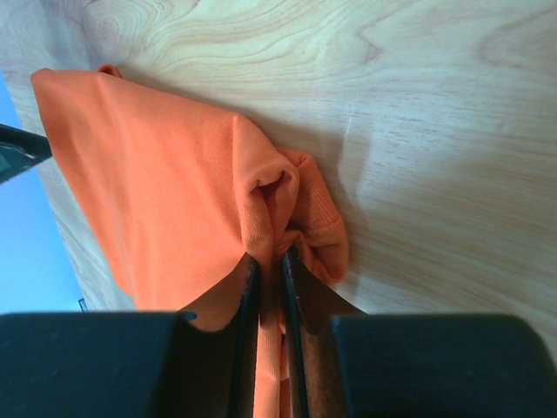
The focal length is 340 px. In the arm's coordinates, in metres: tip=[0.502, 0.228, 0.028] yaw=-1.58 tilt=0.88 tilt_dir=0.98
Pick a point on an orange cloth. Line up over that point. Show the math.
Orange cloth: pixel (183, 189)
Where the gripper would land: (286, 245)
Gap right in the picture ~ -0.049 m
Gap up in the picture ~ 0.021 m
Picture right, in the arm's axes = (cos(yaw), sin(yaw)) = (cos(-1.58), sin(-1.58)) = (-0.009, -1.000)
Picture up, in the arm's axes = (-sin(yaw), cos(yaw)) = (1.000, -0.009)
Move = gap right * picture right + gap up * picture up = -0.049 * (-0.009, -1.000) + 0.021 * (1.000, -0.009) = (0.021, 0.049) m
New position = tip + move = (0.502, 0.228) + (0.021, 0.049) = (0.523, 0.277) m
Length of the move = sqrt(0.021**2 + 0.049**2) = 0.053 m
Lined up before the move (within 0.02 m)? 0.053 >= 0.02, so no
